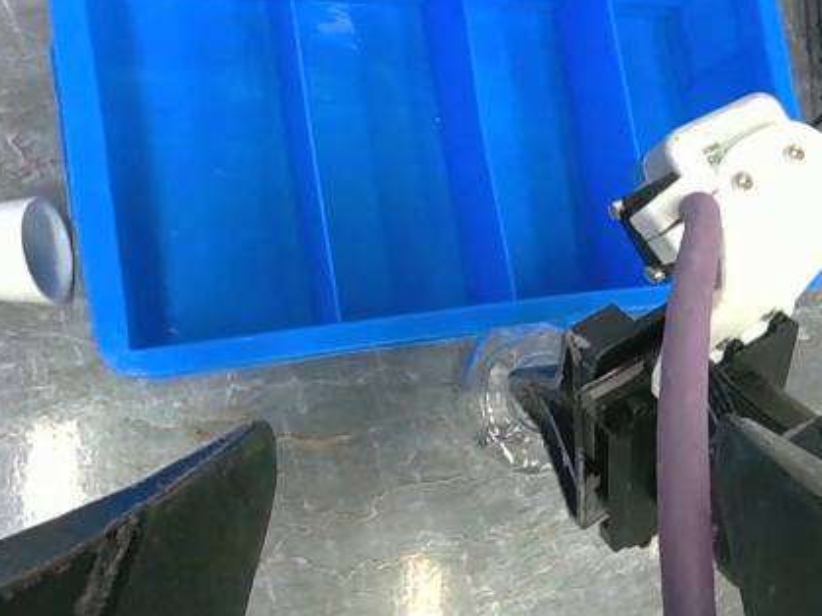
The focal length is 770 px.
Which gripper side, right or left, should face the tiny white cup at 6,250 for a sideways push, as the camera sees it? Format: JSON
=> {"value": "left"}
If this photo were rotated 180 degrees, would the tiny white cup at 6,250 end up right of centre? Format: JSON
=> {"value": "yes"}
